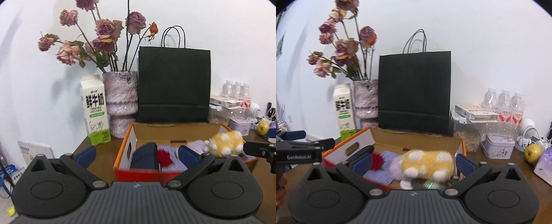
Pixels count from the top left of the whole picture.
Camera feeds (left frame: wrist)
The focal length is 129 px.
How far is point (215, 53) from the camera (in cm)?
45.4
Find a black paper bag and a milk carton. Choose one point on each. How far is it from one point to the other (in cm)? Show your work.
Black paper bag: at (174, 84), depth: about 40.9 cm
Milk carton: at (95, 110), depth: about 39.7 cm
Gap in the image plane: about 26.9 cm
Depth gap = 40.9 - 39.7 = 1.2 cm
Straight-line distance = sqrt(gap in the image plane^2 + depth gap^2) = sqrt(26.9^2 + 1.2^2) = 26.9 cm
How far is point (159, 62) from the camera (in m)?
0.393
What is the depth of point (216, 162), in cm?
8.0
